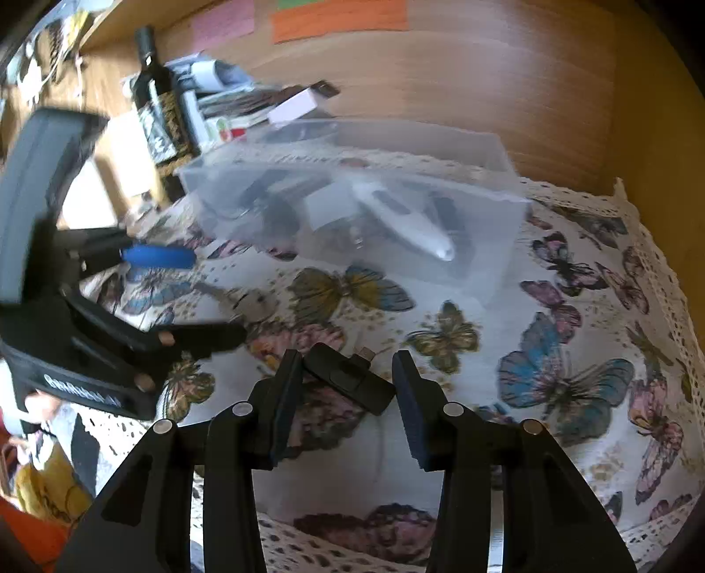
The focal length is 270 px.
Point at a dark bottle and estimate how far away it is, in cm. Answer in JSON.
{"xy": [156, 97], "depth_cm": 20.8}
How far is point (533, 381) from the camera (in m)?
0.12
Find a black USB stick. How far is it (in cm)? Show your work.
Position in the image: (350, 384)
Opposite edges: (338, 393), (362, 356)
Apparent size = √((362 − 338)² + (393 − 356)²) = 44 px
Actual size ≈ 2.0 cm
Distance = focal length × actual size ÷ apparent size = 270 × 2.0 ÷ 44 = 12.3 cm
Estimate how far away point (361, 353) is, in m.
0.13
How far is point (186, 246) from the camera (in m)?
0.22
